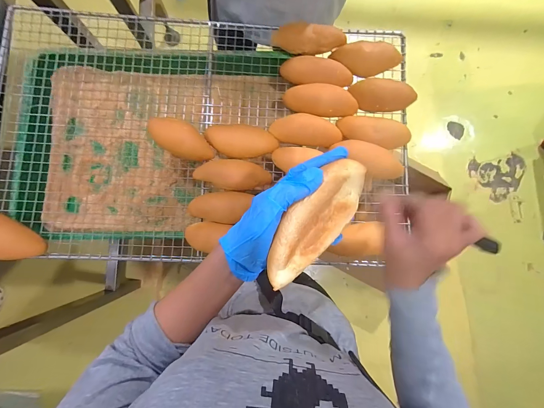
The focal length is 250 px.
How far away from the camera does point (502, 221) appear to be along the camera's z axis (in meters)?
1.477

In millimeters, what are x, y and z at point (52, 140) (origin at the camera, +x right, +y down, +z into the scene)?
(-515, -150, 596)

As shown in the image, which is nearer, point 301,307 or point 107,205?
point 301,307

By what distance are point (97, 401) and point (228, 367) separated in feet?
0.405

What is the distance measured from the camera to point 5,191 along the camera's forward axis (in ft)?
1.714

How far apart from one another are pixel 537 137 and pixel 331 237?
6.906 ft

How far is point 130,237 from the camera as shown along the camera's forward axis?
52.6cm

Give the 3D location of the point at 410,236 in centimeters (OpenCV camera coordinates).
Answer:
(13.6, 3.2, 24.9)

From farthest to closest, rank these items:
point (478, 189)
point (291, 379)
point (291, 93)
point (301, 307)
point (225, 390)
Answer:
point (478, 189) → point (291, 93) → point (301, 307) → point (291, 379) → point (225, 390)

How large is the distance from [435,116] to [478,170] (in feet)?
1.334

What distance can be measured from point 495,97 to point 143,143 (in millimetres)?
2070

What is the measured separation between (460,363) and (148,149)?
1811mm

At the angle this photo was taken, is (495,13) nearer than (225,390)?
No

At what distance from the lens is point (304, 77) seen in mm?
553

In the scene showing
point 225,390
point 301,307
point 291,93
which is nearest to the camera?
point 225,390

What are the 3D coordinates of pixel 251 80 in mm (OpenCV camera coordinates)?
(-53, -321, 657)

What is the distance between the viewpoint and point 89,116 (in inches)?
24.17

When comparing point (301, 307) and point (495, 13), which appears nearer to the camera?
point (301, 307)

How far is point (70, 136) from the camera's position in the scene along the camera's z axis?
60.5 centimetres

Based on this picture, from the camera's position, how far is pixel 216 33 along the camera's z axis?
0.570 meters

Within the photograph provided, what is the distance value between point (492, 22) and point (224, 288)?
2295 millimetres

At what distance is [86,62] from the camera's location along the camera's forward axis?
1.821ft

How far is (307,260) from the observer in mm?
265
